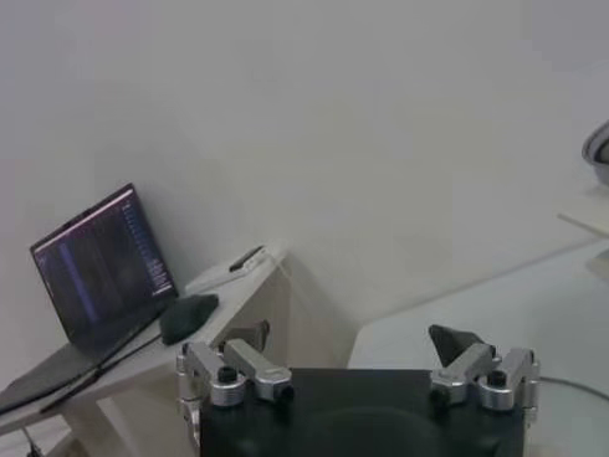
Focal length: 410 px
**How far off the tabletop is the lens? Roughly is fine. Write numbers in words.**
Thirty-four centimetres

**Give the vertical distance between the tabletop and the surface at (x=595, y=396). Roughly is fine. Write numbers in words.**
Zero centimetres

